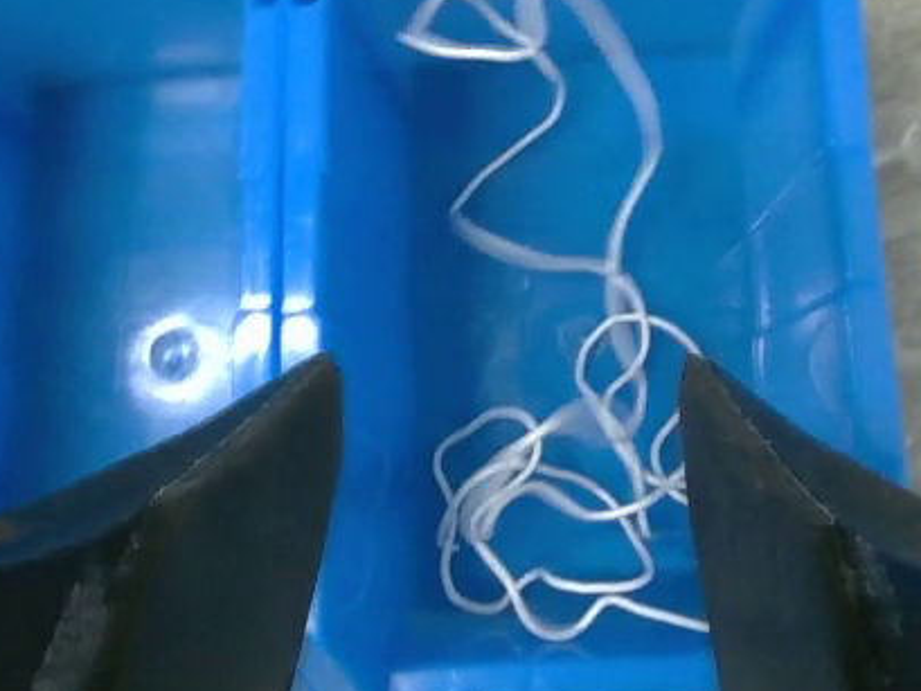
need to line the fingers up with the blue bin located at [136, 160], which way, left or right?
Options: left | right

left

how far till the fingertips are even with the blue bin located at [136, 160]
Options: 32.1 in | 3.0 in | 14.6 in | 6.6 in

6.6 in

